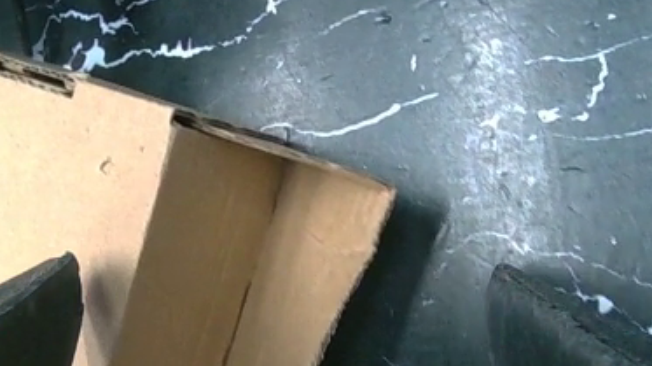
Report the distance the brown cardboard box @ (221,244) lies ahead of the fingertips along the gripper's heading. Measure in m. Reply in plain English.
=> The fingertips would come level with the brown cardboard box @ (221,244) after a forward move of 0.019 m.
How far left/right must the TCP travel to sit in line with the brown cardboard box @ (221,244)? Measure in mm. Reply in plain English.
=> Compared with the fingertips, the brown cardboard box @ (221,244) sits off to the side by 15 mm to the left.
